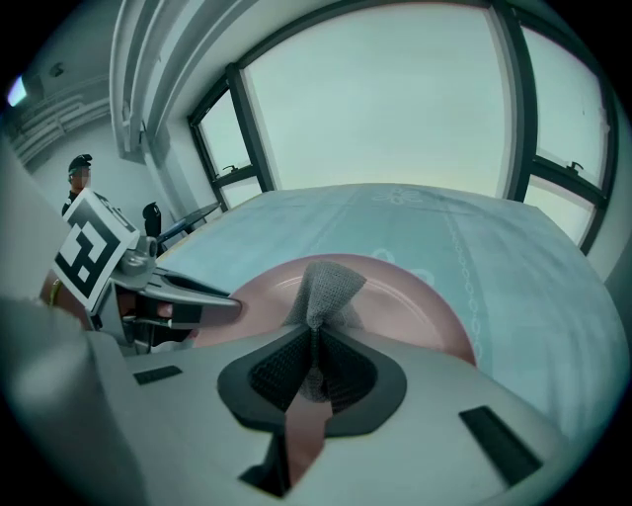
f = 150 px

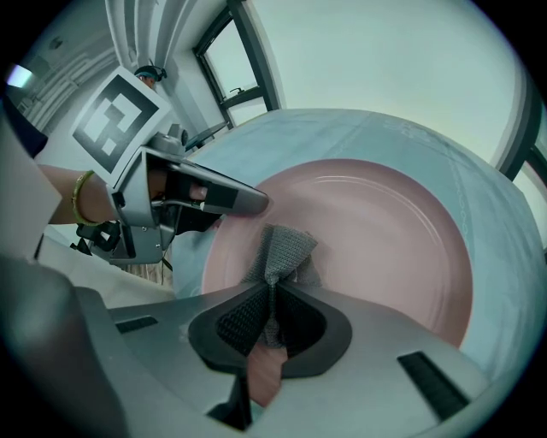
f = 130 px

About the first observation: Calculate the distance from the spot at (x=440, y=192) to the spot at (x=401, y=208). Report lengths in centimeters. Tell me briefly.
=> Estimated: 21.2 cm.
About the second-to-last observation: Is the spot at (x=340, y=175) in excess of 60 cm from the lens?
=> Yep
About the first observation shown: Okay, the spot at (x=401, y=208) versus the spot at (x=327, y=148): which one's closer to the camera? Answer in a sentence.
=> It's the spot at (x=401, y=208).
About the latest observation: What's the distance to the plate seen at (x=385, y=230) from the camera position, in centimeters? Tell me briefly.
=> 12.1 cm or so.
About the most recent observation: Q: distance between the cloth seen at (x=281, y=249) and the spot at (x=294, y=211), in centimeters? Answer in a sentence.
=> It comes to 6.9 cm.
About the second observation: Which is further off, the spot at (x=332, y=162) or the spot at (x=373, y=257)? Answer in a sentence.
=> It would be the spot at (x=332, y=162).
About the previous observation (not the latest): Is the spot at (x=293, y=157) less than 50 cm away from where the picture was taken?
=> Nope
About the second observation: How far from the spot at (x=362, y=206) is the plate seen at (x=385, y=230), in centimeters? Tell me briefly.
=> Somewhere around 4.0 cm.
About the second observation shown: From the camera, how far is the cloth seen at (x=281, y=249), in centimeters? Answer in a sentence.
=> The camera is 10.9 cm from the cloth seen at (x=281, y=249).
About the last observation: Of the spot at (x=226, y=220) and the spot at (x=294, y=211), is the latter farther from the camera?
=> Yep
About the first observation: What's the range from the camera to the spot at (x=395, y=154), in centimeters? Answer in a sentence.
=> The camera is 67.4 cm from the spot at (x=395, y=154).
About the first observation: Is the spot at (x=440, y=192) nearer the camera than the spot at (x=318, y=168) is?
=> Yep
